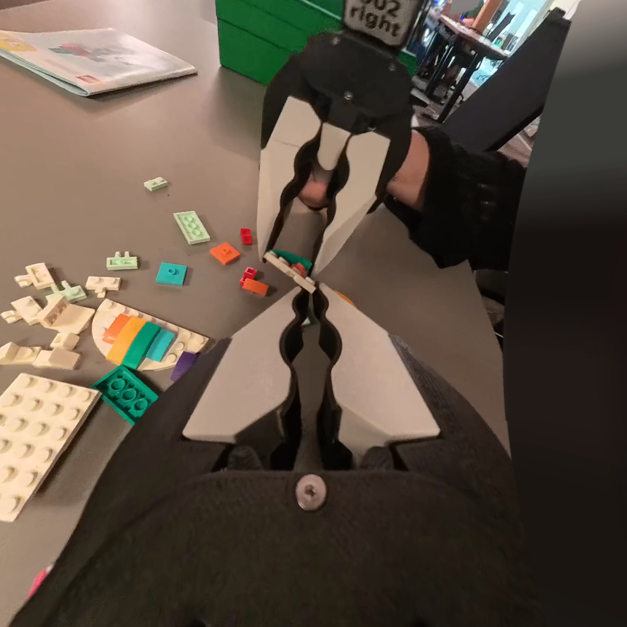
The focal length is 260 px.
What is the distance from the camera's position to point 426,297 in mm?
252

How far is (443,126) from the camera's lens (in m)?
1.005

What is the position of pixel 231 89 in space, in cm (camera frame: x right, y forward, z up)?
(-11.4, 36.6, 31.1)

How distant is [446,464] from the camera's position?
0.058m

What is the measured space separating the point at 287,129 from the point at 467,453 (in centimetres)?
17.9

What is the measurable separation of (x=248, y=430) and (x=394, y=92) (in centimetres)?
21.1

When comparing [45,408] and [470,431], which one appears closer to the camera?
[470,431]

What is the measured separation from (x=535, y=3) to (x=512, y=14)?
30.5 cm

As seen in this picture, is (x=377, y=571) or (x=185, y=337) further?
(x=185, y=337)

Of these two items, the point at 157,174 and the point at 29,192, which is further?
the point at 157,174

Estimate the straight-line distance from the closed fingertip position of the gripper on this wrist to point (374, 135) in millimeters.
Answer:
106

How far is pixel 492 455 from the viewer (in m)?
0.060

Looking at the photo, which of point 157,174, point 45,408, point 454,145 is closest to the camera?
point 45,408

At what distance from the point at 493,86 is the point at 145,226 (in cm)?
117.7

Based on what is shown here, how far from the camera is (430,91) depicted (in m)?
3.781

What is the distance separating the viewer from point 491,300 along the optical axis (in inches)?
21.76

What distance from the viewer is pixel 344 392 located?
0.246 feet

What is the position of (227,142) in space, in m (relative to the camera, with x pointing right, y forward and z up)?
(-0.095, 0.293, 0.190)

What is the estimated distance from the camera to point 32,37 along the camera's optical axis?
28.1 centimetres

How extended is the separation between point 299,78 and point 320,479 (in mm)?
211

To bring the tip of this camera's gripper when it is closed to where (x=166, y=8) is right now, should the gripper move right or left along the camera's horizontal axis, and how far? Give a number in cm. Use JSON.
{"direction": "left", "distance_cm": 26.0}

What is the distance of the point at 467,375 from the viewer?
0.215 m

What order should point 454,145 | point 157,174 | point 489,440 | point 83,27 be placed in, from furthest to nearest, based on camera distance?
point 83,27 > point 454,145 > point 157,174 > point 489,440

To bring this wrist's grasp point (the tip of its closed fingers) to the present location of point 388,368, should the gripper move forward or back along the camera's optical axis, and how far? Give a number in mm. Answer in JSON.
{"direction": "back", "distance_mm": 69}

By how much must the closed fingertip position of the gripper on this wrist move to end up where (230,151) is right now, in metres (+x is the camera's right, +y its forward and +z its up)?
(-0.090, 0.133, 0.160)

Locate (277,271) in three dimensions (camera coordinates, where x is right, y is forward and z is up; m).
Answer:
(-0.030, 0.213, 0.034)

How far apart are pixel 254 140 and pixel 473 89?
5.675m
